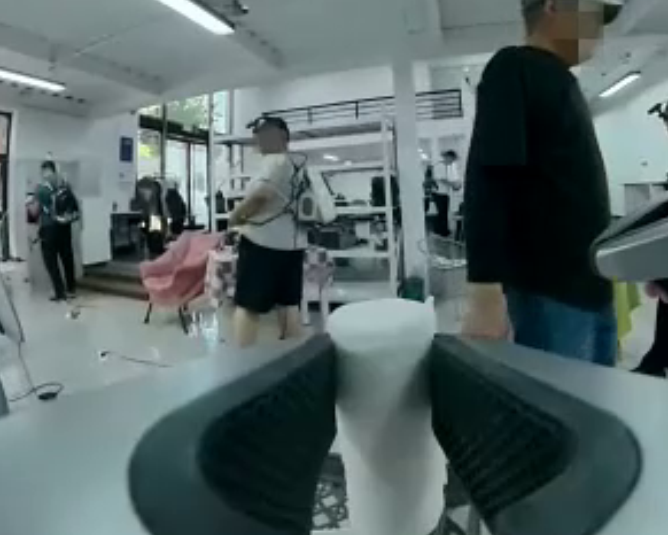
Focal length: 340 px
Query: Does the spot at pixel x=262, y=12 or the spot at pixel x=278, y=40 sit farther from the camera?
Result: the spot at pixel x=278, y=40
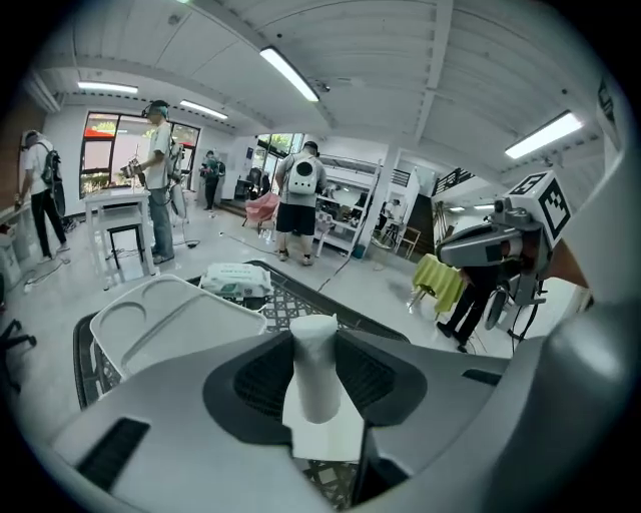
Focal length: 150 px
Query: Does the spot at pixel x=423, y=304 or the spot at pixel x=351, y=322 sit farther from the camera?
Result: the spot at pixel x=423, y=304
